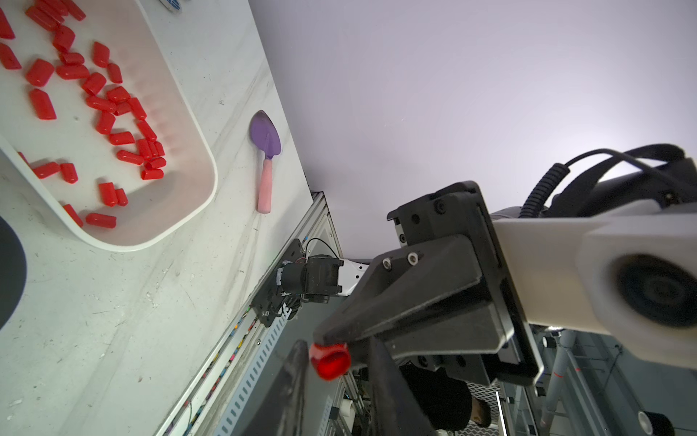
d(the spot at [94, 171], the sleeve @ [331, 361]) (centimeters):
32
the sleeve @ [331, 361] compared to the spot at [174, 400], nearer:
sleeve @ [331, 361]
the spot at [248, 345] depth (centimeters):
45
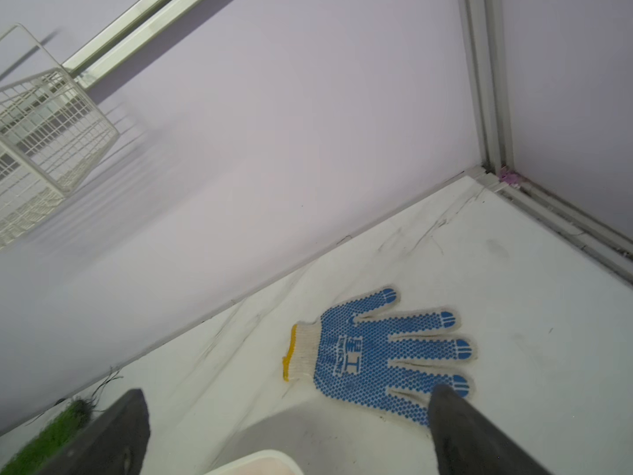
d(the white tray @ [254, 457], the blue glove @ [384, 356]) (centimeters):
17
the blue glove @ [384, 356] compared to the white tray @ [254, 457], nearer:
white tray
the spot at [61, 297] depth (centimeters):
47
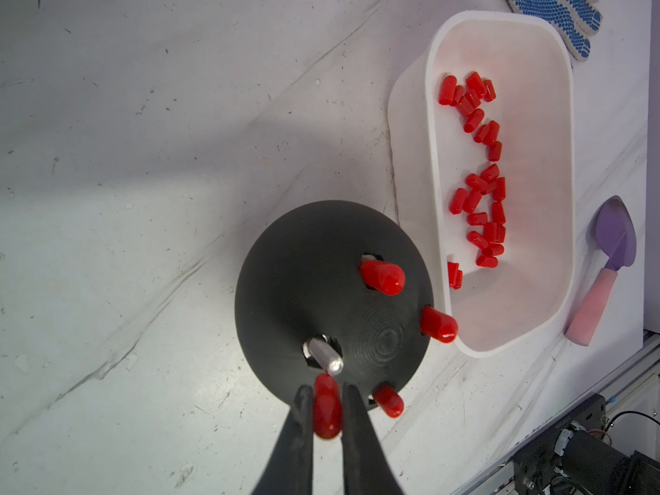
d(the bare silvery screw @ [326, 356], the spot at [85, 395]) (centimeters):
18
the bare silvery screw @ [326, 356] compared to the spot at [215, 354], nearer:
bare silvery screw @ [326, 356]
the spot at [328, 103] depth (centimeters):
22
